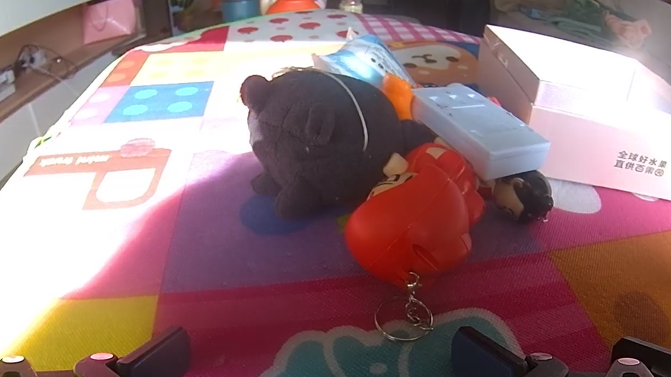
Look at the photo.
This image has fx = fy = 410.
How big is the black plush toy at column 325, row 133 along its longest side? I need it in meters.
around 0.094 m
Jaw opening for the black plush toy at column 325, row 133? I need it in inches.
around 2.6 in
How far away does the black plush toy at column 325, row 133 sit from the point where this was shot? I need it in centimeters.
around 18.5 cm
